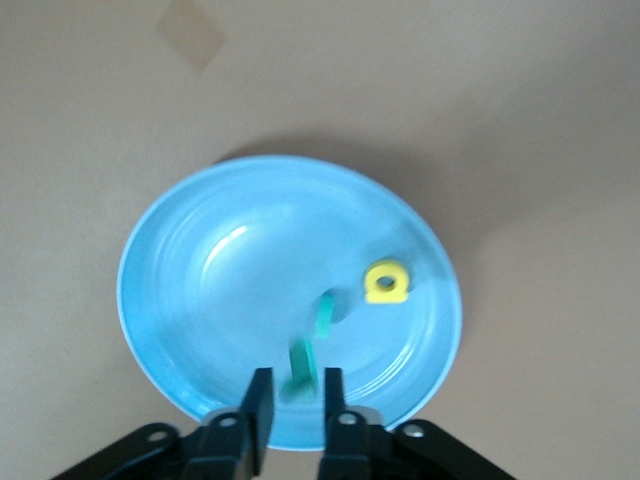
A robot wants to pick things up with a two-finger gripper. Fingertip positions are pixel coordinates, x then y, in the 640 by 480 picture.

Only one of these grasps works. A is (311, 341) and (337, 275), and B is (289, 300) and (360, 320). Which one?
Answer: B

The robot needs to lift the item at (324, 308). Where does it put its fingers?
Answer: [[301, 307], [350, 313]]

